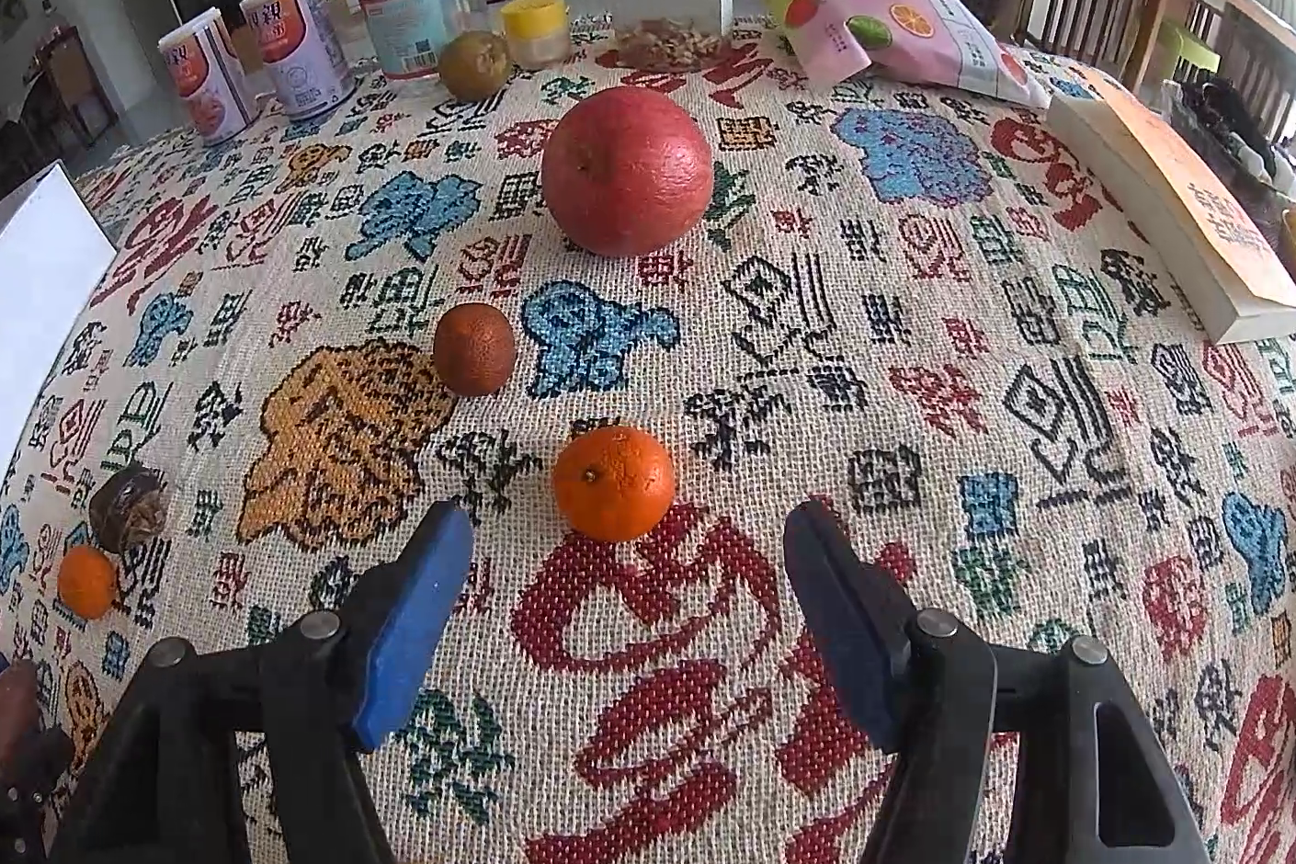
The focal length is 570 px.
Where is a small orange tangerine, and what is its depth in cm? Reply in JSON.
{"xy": [614, 477], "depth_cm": 14.8}
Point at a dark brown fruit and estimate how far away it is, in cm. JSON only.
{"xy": [476, 348], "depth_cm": 18.1}
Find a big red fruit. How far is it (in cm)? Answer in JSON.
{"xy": [628, 172], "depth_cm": 18.9}
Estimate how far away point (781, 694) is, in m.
0.129
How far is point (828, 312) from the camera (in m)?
0.206
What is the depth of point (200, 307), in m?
0.251
